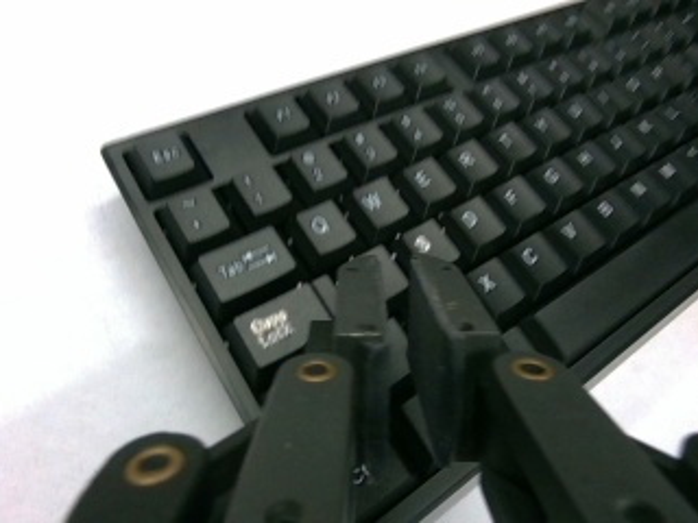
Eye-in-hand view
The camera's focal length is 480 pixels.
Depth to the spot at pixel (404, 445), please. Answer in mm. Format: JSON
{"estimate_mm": 94}

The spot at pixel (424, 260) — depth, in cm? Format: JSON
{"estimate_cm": 10.0}

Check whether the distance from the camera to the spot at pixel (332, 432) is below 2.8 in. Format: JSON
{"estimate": true}

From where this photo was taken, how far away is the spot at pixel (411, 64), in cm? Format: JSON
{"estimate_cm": 16.8}

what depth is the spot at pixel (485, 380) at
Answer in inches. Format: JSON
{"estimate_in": 2.8}

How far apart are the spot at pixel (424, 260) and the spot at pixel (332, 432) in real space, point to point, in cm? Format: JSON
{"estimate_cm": 5.2}

